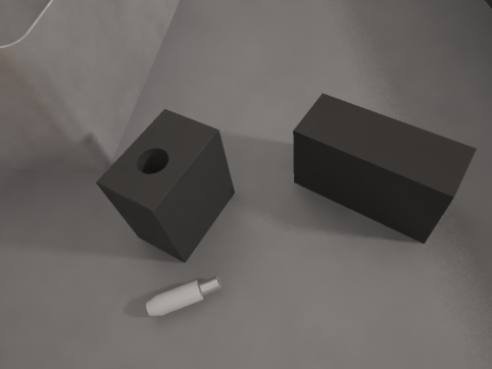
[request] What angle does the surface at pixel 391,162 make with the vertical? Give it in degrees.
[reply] Roughly 90 deg.
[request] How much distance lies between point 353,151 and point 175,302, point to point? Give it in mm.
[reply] Roughly 144 mm.
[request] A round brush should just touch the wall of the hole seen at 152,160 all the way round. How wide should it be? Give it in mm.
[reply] Roughly 19 mm.
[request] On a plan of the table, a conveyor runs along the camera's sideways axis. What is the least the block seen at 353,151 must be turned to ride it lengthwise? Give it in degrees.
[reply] Roughly 34 deg.
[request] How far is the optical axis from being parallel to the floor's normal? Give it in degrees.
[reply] Roughly 35 deg.
